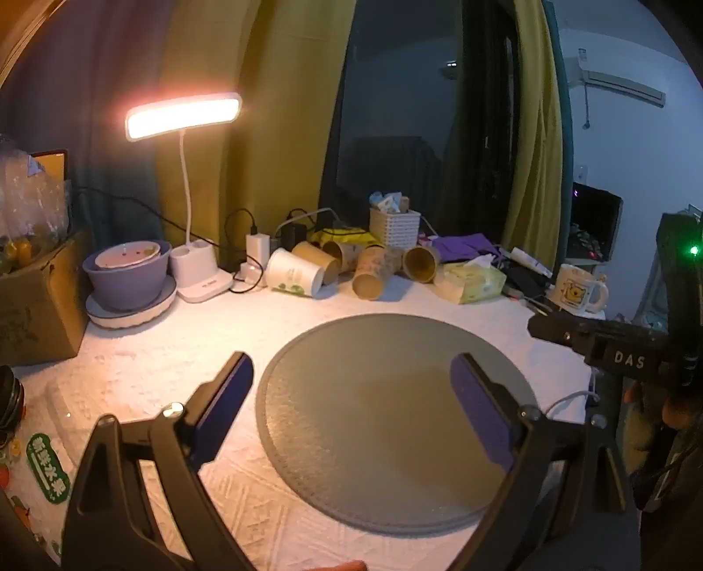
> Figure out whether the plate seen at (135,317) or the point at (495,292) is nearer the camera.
The plate seen at (135,317)
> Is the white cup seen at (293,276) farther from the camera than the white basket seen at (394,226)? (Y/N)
N
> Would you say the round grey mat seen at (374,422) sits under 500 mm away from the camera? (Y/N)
Y
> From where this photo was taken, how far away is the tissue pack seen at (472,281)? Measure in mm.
445 mm
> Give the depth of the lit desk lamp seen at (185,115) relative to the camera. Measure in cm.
23.4 cm
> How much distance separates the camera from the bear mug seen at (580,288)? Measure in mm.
408 mm
